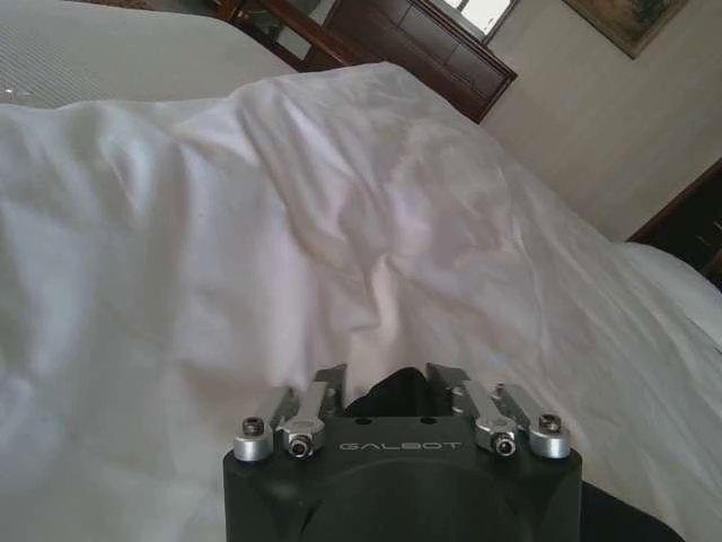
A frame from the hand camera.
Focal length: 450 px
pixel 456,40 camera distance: 2.649 m
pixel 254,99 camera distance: 0.444 m
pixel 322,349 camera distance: 0.241 m
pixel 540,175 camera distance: 3.372 m
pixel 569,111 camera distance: 3.144 m
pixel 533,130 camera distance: 3.239 m
